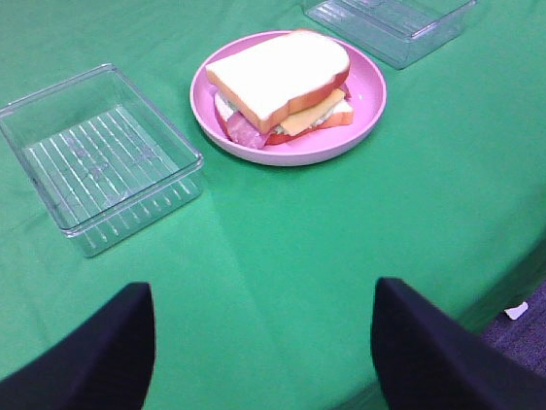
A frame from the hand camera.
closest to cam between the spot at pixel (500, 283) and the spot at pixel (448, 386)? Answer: spot at pixel (448, 386)
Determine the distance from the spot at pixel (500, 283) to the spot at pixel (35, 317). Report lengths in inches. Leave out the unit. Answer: 15.1
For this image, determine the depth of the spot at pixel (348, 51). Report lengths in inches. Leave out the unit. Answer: 22.0
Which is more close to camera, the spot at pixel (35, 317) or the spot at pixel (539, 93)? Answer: spot at pixel (35, 317)
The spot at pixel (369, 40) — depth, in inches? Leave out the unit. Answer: 23.4
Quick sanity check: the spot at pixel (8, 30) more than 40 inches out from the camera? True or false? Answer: false
